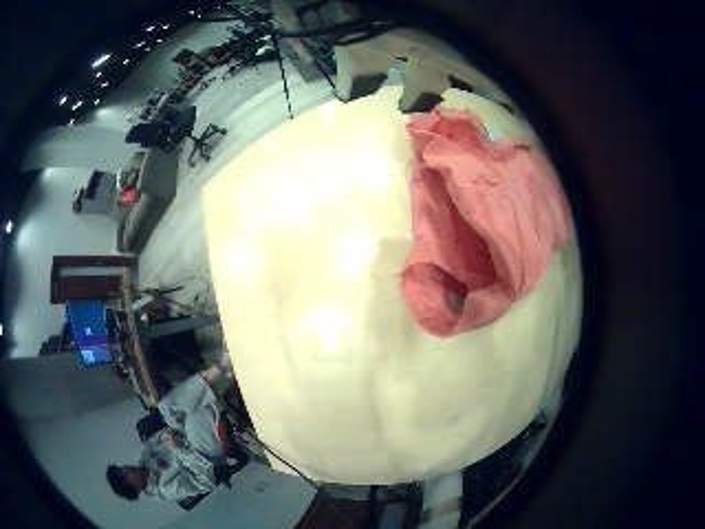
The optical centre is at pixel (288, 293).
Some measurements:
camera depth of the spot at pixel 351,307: 203 millimetres
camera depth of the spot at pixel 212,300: 1482 millimetres
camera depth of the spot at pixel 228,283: 309 millimetres
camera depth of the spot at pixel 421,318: 144 millimetres
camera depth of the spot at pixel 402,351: 174 millimetres
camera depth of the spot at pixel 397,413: 173 millimetres
